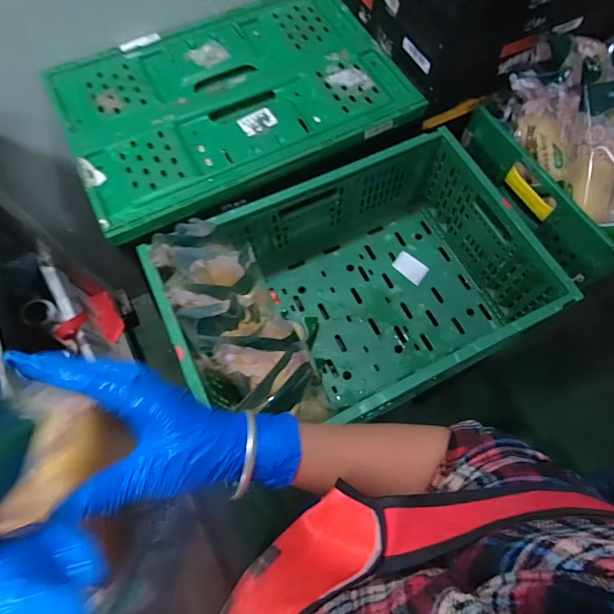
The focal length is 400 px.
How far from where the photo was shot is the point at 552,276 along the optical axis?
2.000ft

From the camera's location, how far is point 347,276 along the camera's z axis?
85.5 cm

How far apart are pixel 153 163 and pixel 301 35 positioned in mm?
379

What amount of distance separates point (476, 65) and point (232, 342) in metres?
0.610

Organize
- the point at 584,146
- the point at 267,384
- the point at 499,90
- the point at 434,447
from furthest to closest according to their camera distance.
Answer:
the point at 499,90 > the point at 584,146 > the point at 267,384 > the point at 434,447

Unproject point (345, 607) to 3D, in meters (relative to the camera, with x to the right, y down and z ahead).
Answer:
(0.020, 0.151, 0.206)

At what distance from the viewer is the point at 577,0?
61.4cm

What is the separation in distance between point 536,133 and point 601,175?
5.24 inches

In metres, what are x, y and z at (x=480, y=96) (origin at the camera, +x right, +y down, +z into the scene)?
(0.326, -0.394, 0.732)

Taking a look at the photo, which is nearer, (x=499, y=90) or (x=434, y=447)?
(x=434, y=447)

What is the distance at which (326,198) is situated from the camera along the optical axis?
73.8cm

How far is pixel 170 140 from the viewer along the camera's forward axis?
68.4 centimetres

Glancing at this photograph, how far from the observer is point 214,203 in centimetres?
65.8

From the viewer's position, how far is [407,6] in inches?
24.57

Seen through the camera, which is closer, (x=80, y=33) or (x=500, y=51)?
(x=500, y=51)

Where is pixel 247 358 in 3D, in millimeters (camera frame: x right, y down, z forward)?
(-89, 78, 616)

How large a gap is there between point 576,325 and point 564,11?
3.667ft

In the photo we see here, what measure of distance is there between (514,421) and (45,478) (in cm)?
133.3

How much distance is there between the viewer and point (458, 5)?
542 mm

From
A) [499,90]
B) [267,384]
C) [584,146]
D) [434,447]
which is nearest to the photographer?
[434,447]

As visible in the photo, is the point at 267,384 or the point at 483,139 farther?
the point at 483,139

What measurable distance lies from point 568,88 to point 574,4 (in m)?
0.127

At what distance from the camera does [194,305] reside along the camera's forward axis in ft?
2.030
